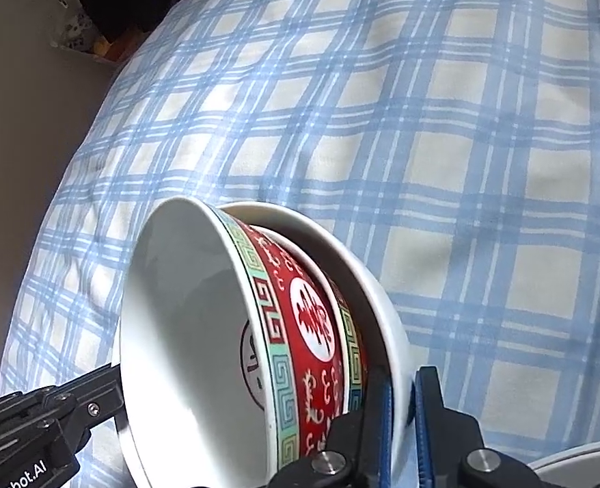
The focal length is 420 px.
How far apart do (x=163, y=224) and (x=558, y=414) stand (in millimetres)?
167

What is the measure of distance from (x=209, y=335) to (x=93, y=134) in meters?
0.357

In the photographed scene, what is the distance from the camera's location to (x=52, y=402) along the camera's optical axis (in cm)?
13.7

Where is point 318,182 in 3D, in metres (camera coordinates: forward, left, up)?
(0.220, -0.009, 0.032)

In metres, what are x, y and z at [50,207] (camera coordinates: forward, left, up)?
(0.435, 0.299, 0.046)

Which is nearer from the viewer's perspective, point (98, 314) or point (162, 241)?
point (162, 241)

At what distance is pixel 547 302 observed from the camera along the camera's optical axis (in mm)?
146

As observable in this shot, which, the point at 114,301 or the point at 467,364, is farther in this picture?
the point at 114,301

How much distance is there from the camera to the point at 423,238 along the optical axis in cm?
18.0

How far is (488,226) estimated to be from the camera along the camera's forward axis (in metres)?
0.169

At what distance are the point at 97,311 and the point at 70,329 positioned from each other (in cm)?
4.4

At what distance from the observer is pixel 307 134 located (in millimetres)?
239

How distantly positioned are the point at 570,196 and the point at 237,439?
17.6 centimetres

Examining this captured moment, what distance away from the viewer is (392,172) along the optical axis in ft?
0.650

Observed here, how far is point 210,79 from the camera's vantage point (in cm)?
31.9

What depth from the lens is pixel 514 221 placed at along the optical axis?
16.4 cm

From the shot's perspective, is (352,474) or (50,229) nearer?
(352,474)

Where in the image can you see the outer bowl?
(376, 323)
